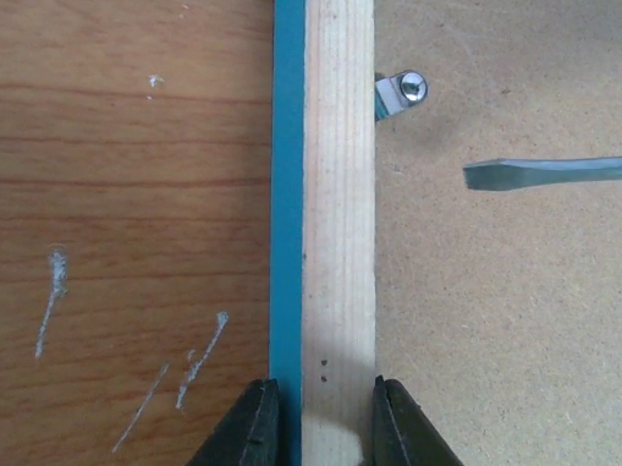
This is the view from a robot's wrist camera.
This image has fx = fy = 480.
- Which one is less deep in the scene, the surface at (34, 29) or the surface at (483, 288)?
- The surface at (34, 29)
- Which one is less deep in the scene, the surface at (282, 275) or the surface at (572, 107)?
- The surface at (282, 275)
- Which one is less deep in the scene, the surface at (18, 38) or the surface at (474, 133)?
- The surface at (18, 38)
